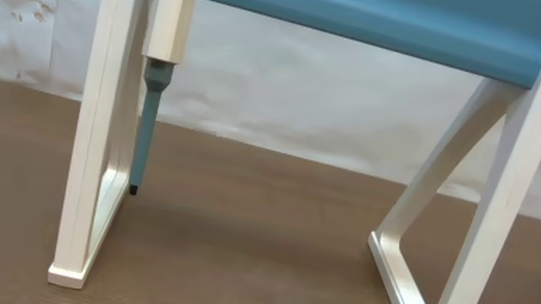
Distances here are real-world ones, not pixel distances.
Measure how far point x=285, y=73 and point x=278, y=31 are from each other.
5 cm
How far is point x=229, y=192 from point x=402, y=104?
27 cm
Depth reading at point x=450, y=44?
31 cm
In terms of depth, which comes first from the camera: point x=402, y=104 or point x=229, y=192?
point x=229, y=192
